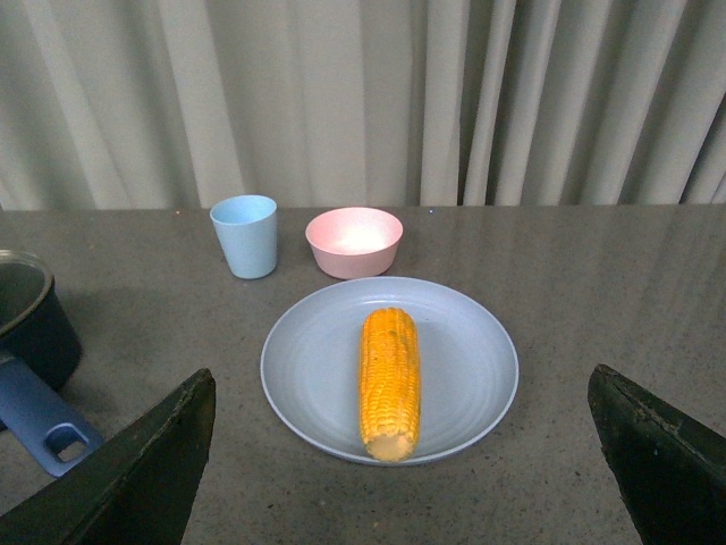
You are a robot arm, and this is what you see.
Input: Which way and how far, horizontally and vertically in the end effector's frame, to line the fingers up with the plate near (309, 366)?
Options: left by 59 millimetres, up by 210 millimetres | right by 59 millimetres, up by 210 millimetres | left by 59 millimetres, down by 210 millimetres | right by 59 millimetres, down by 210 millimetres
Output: left by 59 millimetres, down by 210 millimetres
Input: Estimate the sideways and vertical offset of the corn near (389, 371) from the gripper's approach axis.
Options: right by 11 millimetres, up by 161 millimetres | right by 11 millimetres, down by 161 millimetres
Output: right by 11 millimetres, down by 161 millimetres
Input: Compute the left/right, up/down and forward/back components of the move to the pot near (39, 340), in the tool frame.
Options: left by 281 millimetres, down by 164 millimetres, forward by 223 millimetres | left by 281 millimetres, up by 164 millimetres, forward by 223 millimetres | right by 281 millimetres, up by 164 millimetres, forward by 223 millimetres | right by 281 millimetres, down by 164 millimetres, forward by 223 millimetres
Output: left by 281 millimetres, down by 164 millimetres, forward by 223 millimetres
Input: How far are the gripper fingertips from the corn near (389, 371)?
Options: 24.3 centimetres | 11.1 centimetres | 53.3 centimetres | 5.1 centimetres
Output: 24.3 centimetres
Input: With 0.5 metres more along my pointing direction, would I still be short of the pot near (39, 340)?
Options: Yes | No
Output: No
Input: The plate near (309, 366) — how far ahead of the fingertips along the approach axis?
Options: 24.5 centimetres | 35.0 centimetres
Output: 24.5 centimetres
